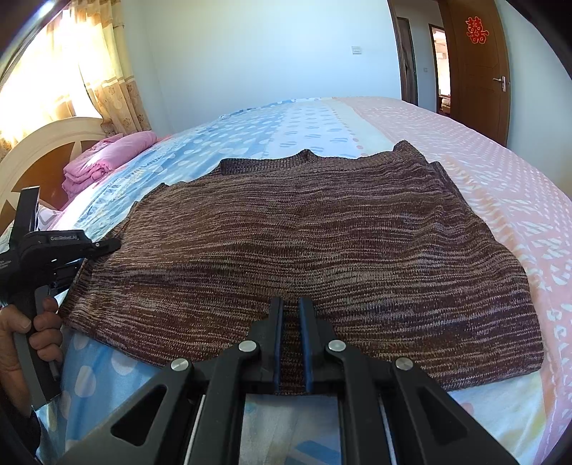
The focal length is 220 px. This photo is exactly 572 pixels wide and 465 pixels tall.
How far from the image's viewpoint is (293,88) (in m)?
1.704

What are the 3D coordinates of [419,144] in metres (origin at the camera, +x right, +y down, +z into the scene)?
(0.224, -0.173, 0.296)

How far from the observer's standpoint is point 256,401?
8.5cm

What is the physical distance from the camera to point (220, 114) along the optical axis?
1.889m

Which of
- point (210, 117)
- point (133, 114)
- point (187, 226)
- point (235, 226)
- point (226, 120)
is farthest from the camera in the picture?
point (210, 117)

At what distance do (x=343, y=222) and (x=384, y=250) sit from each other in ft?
0.130

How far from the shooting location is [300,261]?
0.444 ft

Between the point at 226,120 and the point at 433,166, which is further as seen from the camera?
the point at 226,120

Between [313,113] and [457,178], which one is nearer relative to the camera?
[457,178]

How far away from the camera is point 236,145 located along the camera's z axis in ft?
1.388

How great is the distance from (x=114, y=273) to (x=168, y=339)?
0.114 m

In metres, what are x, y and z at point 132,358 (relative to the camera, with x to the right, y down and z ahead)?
(-0.103, 0.074, 0.103)

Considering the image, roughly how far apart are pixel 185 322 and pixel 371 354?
10.6 cm

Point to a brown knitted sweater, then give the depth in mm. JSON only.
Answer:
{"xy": [321, 243], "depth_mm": 145}

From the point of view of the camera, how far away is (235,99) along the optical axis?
5.841 feet

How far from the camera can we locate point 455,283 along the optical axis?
10.2cm

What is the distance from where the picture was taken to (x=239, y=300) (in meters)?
0.123

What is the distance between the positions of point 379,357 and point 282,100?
2.240 metres
